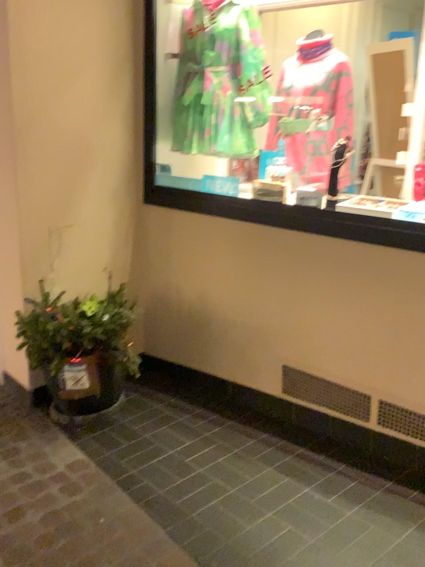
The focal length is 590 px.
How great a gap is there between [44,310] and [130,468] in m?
0.91

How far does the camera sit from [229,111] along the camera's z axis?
2.96 metres

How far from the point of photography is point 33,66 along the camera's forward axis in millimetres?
2768

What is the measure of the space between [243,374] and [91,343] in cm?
76

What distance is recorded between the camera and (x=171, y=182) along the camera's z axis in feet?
10.7

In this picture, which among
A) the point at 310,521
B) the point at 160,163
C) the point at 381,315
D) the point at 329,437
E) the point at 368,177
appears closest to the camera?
the point at 310,521

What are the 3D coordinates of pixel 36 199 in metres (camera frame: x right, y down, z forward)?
(-0.87, -0.42, 2.92)

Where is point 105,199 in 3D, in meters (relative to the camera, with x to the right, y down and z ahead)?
(-0.58, -0.45, 3.17)

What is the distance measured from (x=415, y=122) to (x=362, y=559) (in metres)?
2.05

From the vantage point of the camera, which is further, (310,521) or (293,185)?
(293,185)

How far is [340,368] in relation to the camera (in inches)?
98.9

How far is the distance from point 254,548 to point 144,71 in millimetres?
2333

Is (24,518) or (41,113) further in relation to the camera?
(41,113)

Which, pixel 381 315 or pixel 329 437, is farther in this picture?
pixel 329 437

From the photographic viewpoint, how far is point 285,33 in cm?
379

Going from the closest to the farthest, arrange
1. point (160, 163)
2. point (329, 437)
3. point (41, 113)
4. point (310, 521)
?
point (310, 521)
point (329, 437)
point (41, 113)
point (160, 163)

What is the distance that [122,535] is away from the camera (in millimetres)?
2103

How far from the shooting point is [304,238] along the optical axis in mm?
2521

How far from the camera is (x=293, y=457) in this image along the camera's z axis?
2503 millimetres

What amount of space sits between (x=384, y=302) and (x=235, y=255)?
781 millimetres

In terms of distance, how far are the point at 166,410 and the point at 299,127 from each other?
1599 mm

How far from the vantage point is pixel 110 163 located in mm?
3150

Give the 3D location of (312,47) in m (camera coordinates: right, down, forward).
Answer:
(0.52, -1.23, 3.04)
